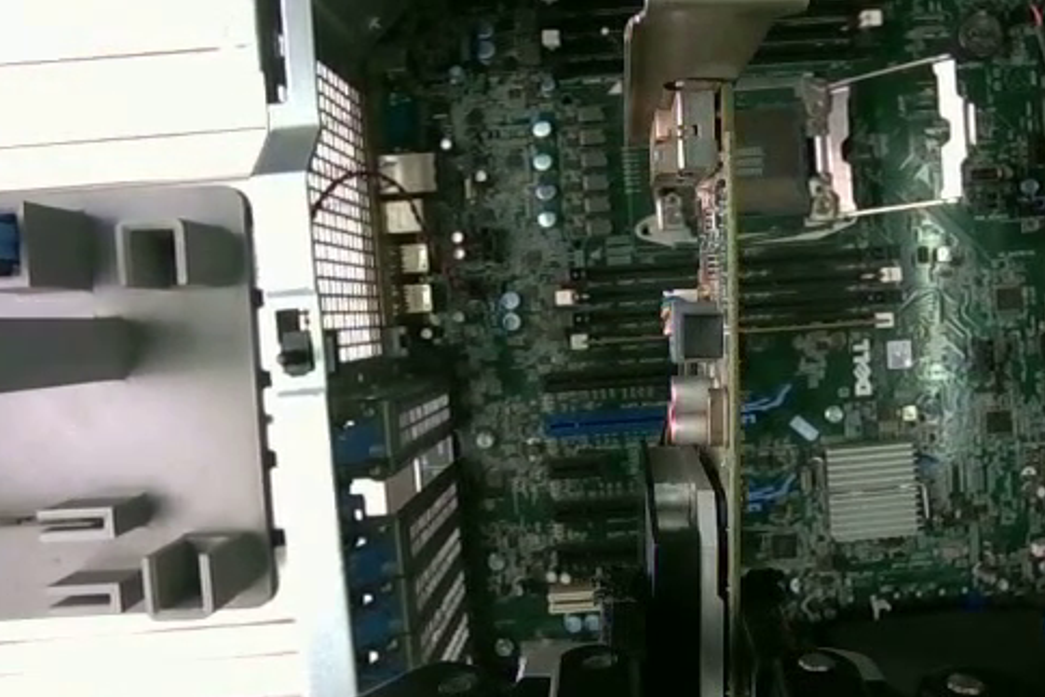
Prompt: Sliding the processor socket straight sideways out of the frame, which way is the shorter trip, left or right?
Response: right

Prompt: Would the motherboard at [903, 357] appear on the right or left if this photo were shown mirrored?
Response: left

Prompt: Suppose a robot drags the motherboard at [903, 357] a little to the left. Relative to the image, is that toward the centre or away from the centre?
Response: toward the centre

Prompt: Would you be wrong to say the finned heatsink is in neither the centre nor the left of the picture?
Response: no

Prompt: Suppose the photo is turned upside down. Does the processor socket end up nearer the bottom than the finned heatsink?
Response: yes

